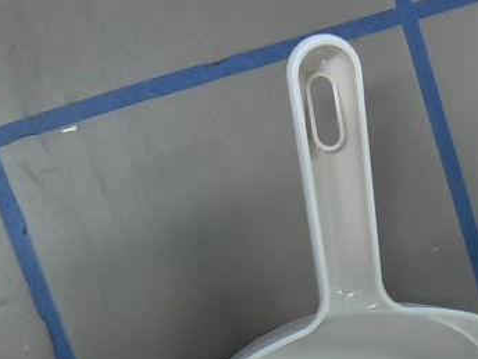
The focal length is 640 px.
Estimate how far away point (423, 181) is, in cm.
35.2
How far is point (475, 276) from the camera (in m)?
0.36
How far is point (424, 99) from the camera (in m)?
0.35
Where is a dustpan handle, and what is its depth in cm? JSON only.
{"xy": [324, 63], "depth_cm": 33.9}
